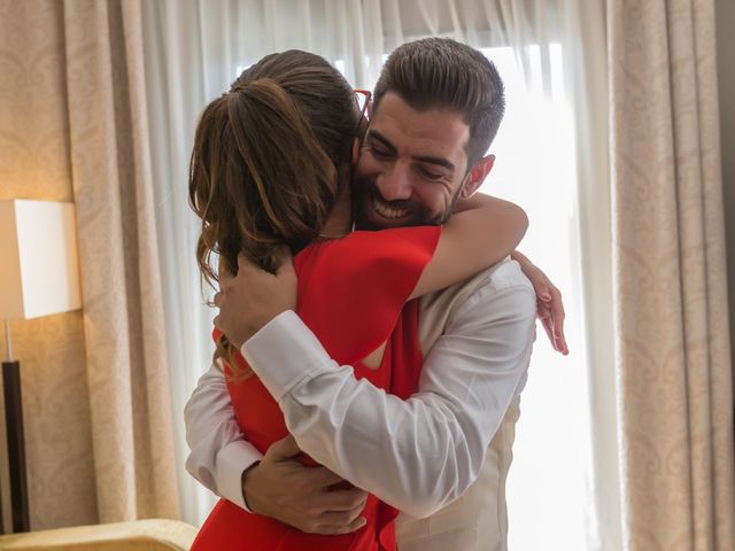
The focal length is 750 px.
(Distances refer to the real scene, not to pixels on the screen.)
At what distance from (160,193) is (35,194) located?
0.45m

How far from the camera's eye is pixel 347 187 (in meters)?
1.00

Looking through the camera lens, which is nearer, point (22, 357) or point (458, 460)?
point (458, 460)

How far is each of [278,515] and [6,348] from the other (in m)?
2.20

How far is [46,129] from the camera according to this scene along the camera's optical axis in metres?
2.74

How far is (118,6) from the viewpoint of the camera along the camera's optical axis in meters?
2.73

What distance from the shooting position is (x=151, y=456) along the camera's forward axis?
2.85 metres

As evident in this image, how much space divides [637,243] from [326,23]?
136cm

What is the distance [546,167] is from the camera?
2.77 meters

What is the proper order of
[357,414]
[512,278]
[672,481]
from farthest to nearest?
[672,481] → [512,278] → [357,414]

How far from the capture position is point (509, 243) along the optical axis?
1009mm

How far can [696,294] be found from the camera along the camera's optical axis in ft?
8.43

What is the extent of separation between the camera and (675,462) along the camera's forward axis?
262cm

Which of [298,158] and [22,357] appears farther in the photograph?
[22,357]

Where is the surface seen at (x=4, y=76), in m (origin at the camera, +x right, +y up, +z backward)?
(-1.32, 0.73, -2.75)

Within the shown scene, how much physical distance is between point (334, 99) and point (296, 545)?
54 cm

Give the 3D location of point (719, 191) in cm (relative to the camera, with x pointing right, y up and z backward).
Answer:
(120, 29, -257)

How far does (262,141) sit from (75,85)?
2.12 m

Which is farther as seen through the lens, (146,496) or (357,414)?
(146,496)

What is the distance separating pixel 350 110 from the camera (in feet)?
3.23

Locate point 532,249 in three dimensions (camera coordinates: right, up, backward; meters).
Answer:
(0.61, 0.10, -2.79)

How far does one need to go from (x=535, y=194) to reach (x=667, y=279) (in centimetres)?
55

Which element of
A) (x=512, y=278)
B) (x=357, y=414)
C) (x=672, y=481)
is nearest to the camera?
(x=357, y=414)
